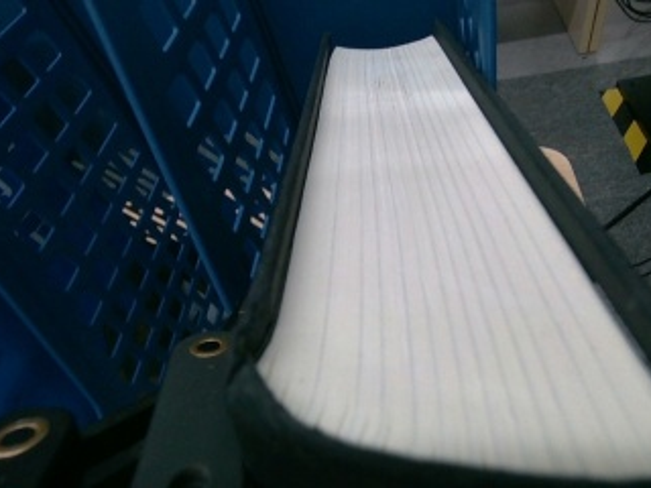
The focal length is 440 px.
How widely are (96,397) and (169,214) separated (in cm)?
10.2

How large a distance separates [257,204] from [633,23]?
5.415 feet

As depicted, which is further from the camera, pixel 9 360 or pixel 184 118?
pixel 9 360

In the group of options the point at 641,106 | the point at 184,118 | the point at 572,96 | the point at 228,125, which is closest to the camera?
the point at 184,118

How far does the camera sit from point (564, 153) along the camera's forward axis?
3.638 ft

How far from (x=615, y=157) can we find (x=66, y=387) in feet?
4.053

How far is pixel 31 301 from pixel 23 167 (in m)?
0.050

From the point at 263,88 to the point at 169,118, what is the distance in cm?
7.2

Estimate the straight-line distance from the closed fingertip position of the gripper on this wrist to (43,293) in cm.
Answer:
13.9

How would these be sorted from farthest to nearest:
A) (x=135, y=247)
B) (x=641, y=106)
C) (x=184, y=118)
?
(x=641, y=106)
(x=135, y=247)
(x=184, y=118)

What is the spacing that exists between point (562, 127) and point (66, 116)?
4.136 ft

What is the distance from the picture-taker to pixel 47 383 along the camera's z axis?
0.212 meters

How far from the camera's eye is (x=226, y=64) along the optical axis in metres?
0.155

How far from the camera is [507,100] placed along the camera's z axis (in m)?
1.279

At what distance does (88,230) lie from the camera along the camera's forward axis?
198 millimetres

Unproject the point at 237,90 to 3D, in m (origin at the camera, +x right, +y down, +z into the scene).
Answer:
(-0.032, -0.057, 0.166)

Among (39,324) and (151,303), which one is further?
(151,303)

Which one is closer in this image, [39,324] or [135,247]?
[39,324]

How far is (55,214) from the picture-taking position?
0.601ft

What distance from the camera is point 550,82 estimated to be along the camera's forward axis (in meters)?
1.280

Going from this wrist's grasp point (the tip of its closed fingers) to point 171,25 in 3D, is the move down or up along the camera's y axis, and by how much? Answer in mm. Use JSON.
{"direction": "up", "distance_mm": 70}

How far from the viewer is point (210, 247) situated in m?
0.134

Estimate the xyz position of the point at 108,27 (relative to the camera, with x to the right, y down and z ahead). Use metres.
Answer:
(-0.048, -0.048, 0.102)

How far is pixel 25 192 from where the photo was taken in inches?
6.72

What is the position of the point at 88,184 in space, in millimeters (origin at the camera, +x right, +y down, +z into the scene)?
(-103, -26, 200)

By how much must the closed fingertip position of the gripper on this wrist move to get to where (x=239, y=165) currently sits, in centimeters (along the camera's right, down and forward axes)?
(-4.7, -3.5, 5.0)

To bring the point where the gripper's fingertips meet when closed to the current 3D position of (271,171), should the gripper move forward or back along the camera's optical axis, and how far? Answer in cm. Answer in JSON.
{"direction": "forward", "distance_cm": 7.2}
